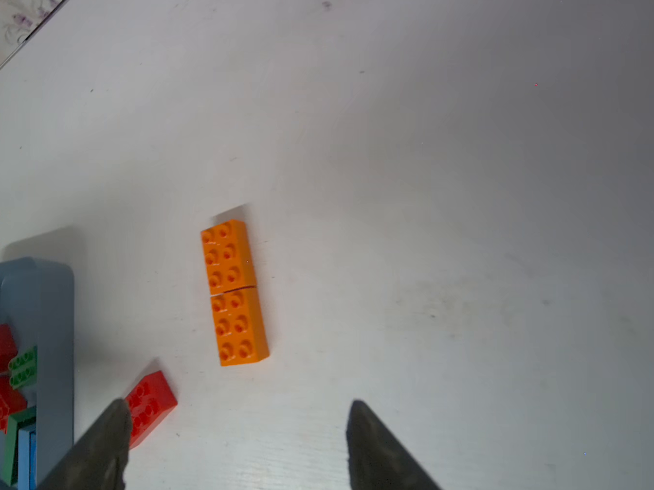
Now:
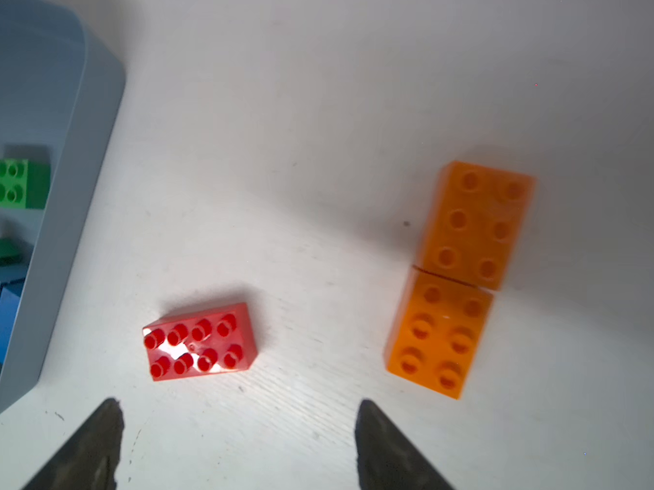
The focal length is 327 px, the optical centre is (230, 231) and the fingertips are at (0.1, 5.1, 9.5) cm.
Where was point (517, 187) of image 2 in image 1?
[224, 229]
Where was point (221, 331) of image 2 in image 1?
[145, 392]
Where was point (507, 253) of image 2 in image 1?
[240, 262]
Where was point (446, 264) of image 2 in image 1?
[215, 286]
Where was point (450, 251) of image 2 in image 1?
[213, 278]
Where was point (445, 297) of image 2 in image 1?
[222, 304]
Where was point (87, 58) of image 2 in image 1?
[42, 274]
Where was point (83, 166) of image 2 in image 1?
[58, 333]
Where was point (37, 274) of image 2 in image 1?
[44, 412]
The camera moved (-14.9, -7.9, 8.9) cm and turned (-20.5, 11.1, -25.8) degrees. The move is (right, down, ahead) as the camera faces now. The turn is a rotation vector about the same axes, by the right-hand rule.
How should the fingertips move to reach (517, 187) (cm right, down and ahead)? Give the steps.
In image 1: (224, 229)
Lens distortion: small
With the camera's turn undone = (224, 229) rotated by (20.5, -11.1, 25.8) degrees = (188, 91)
Parallax in x = 188 - 517 = -329 px
Pixels from centre = 188 - 230 = -42 px
Depth = (focal length × move right - pixels from centre × move ahead) / parallax = (327 × (-14.9) - (-42) × 8.9) / (-329) = (-4872.3 - (-373.8)) / (-329) = -4498.5 / (-329) = 13.7 cm
Right of the camera ≈ 12.1 cm
Down from the camera ≈ -1.7 cm
Offset = (right, down, depth) - fingertips = (12.1, -1.7, 13.7) - (0.1, 5.1, 9.5) = (12.0, -6.8, 4.2) cm
Would the fingertips close on that exact spot? no
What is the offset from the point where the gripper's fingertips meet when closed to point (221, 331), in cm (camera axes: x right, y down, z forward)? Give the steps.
In image 1: (145, 392)
Lens distortion: small
With the camera's turn undone = (145, 392) rotated by (20.5, -11.1, 25.8) degrees = (47, 209)
Parallax in x = 47 - 221 = -174 px
Pixels from centre = 47 - 230 = -183 px
Depth = (focal length × move right - pixels from centre × move ahead) / parallax = (327 × (-14.9) - (-183) × 8.9) / (-174) = (-4872.3 - (-1628.7)) / (-174) = -3243.6 / (-174) = 18.6 cm
Right of the camera ≈ -0.5 cm
Down from the camera ≈ 5.3 cm
Offset = (right, down, depth) - fingertips = (-0.5, 5.3, 18.6) - (0.1, 5.1, 9.5) = (-0.6, 0.2, 9.1) cm
Would the fingertips close on that exact spot? no
